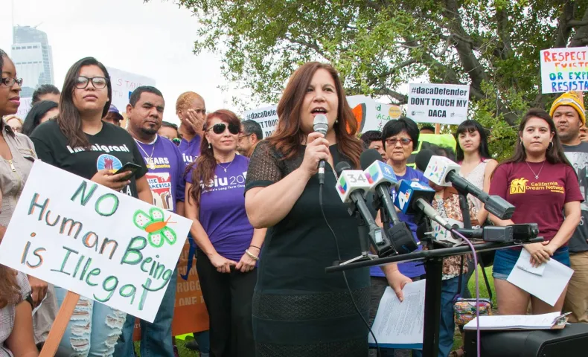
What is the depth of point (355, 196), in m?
2.049
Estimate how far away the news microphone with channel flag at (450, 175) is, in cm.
220.9
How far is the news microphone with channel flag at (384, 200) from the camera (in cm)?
202.3
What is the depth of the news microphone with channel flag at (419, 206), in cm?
208.6
